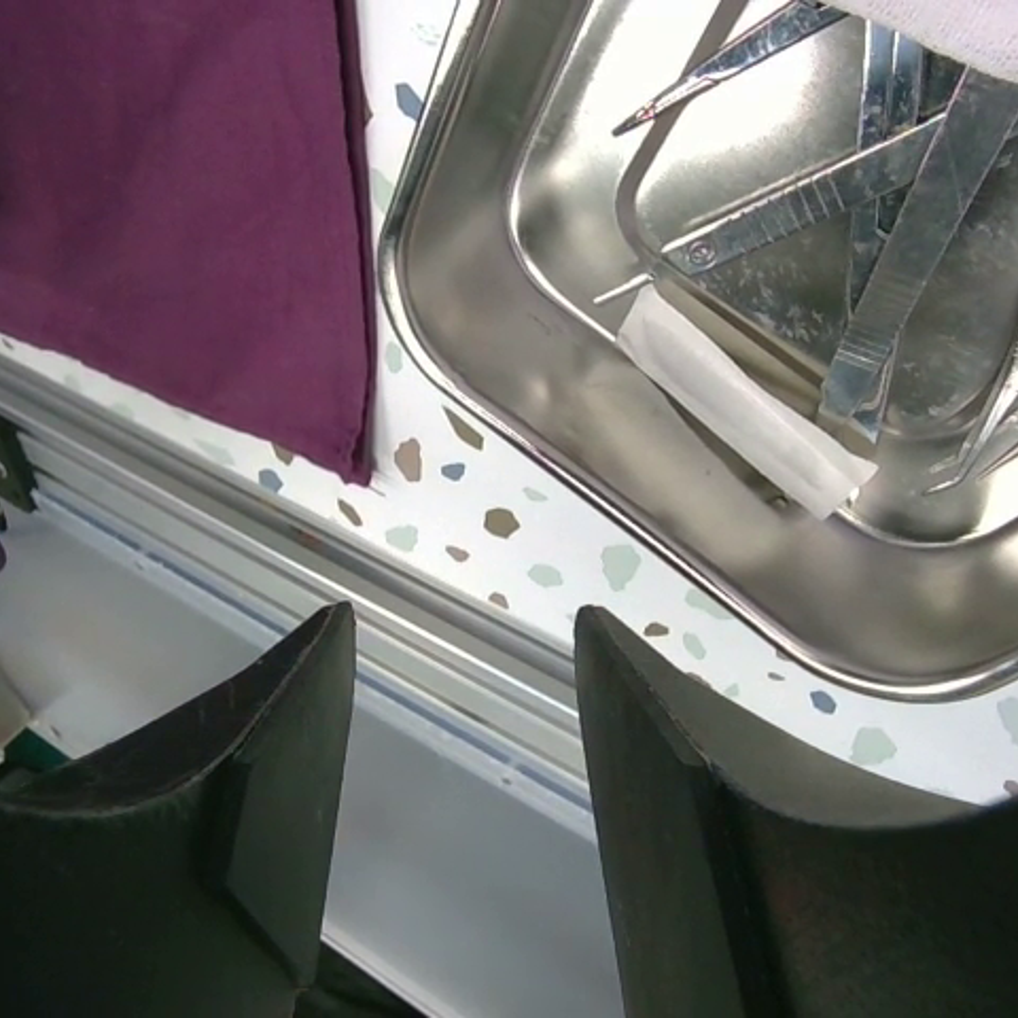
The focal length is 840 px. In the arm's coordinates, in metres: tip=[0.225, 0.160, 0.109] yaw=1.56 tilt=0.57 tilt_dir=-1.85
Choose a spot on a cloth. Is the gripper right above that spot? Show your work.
Cloth: at (164, 153)
Going straight down, the gripper lands at: (670, 370)
Gap right in the image ≈ -0.172 m
Gap up in the image ≈ 0.025 m
Image right, in the arm's axes = (cos(yaw), sin(yaw)) = (cos(1.56), sin(1.56)) = (0.011, 1.000)
Image up, in the arm's axes = (-sin(yaw), cos(yaw)) = (-1.000, 0.011)
Move = gap right × image right + gap up × image up = -0.172 × (0.011, 1.000) + 0.025 × (-1.000, 0.011) = (-0.027, -0.172) m
Target = tip + move = (0.225, 0.160) + (-0.027, -0.172) = (0.198, -0.012) m
Distance to move = √((-0.027)² + (-0.172)²) = 0.174 m
Lined up (within 0.02 m)? 0.174 ≥ 0.02, so no
